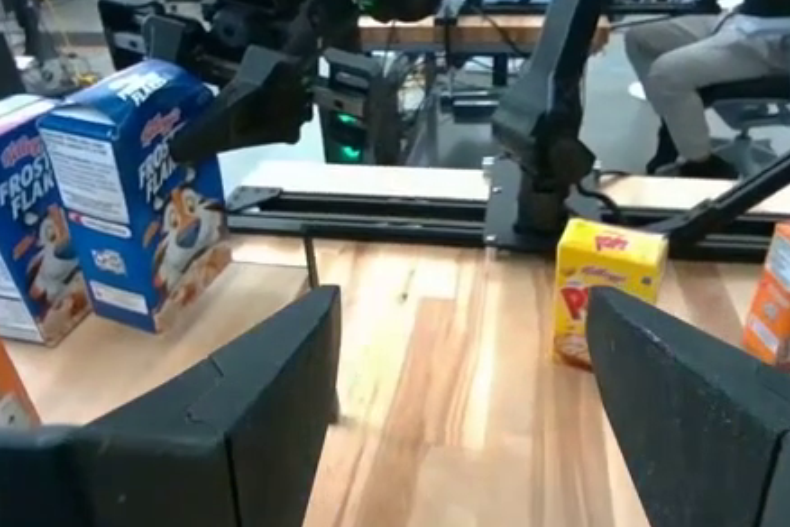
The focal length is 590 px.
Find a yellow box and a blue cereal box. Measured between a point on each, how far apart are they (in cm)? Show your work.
Yellow box: at (608, 255), depth: about 42.6 cm
Blue cereal box: at (145, 201), depth: about 27.5 cm
Offset in the image plane: about 27.0 cm
Depth offset = 42.6 - 27.5 = 15.1 cm
Total distance = sqrt(offset in the image plane^2 + depth offset^2) = sqrt(27.0^2 + 15.1^2) = 30.9 cm
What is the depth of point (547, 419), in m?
0.450
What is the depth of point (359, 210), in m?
0.714
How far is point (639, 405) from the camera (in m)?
0.086
